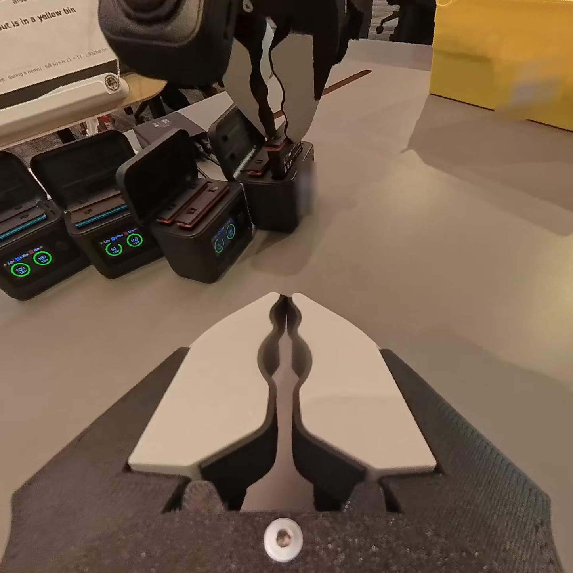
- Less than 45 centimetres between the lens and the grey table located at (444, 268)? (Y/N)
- Y
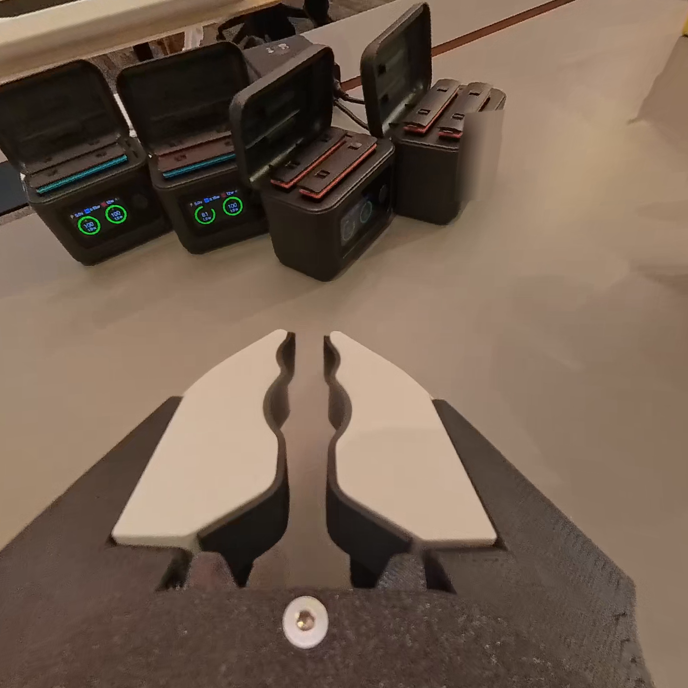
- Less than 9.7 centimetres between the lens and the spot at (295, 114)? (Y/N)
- N
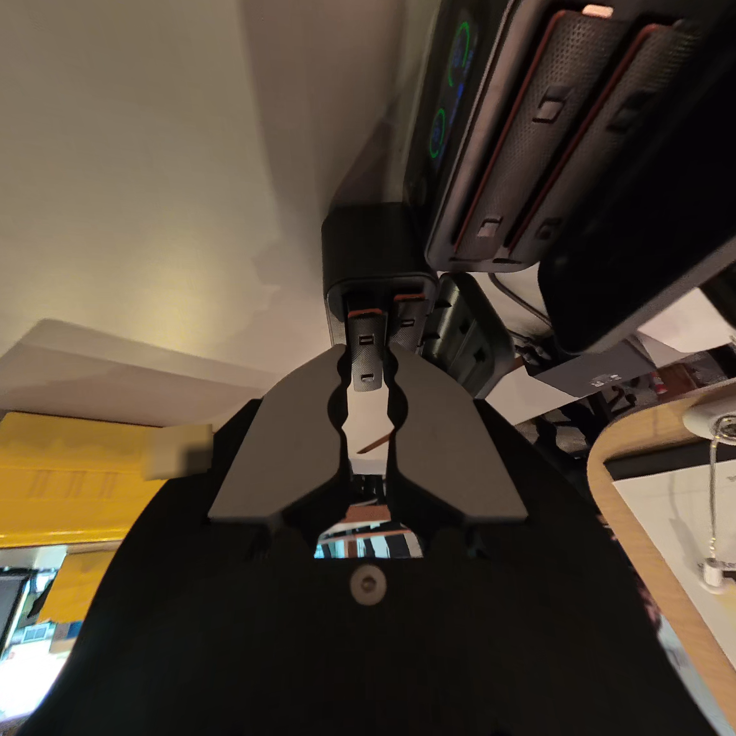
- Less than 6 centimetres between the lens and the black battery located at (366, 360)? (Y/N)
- N
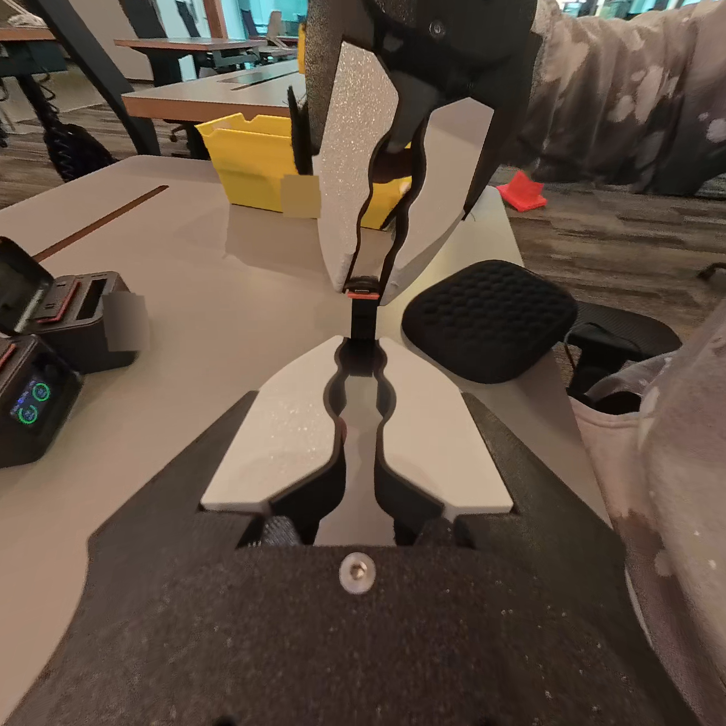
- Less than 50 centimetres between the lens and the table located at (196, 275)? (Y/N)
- Y
